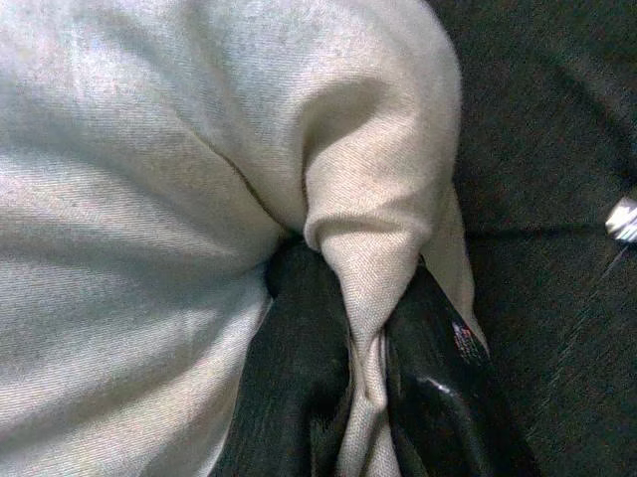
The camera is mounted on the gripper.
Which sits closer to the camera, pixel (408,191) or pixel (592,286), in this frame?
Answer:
pixel (408,191)
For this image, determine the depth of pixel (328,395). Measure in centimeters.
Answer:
5.9 centimetres
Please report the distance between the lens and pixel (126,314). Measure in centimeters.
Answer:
7.4 centimetres
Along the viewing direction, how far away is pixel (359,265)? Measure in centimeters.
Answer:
6.6 centimetres
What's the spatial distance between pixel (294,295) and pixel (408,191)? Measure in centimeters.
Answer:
2.6 centimetres
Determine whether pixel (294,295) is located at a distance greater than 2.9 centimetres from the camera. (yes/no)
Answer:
yes
